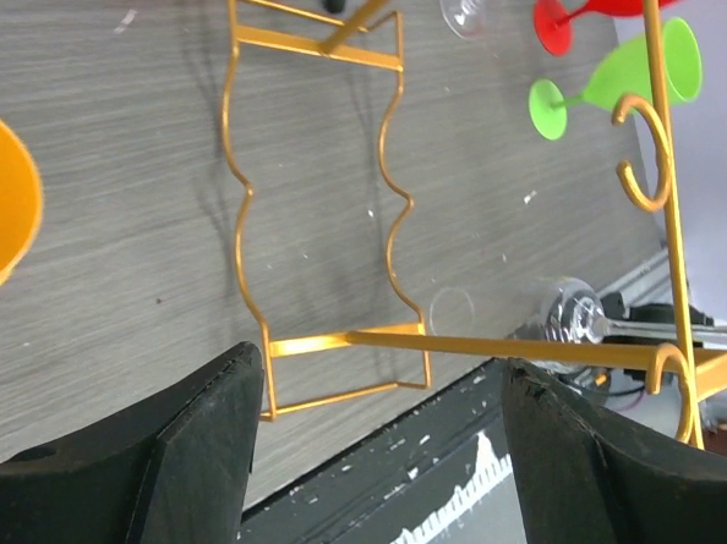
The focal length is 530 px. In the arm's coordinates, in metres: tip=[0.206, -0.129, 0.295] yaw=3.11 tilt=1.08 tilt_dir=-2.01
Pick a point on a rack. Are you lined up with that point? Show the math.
Rack: at (709, 369)
Going straight down, the gripper lands at: (152, 342)
Gap right in the image ≈ 0.103 m
Gap up in the image ≈ -0.006 m
Image right, in the arm's axes = (cos(yaw), sin(yaw)) = (cos(3.11), sin(3.11)) = (-1.000, 0.032)
Image up, in the arm's axes = (-sin(yaw), cos(yaw)) = (-0.032, -1.000)
Move = gap right × image right + gap up × image up = 0.103 × (-1.000, 0.032) + (-0.006) × (-0.032, -1.000) = (-0.103, 0.009) m
Target = tip + move = (0.206, -0.129) + (-0.103, 0.009) = (0.103, -0.120) m
Distance to move = √((-0.103)² + 0.009²) = 0.103 m
Lined up (within 0.02 m)? 0.103 ≥ 0.02, so no
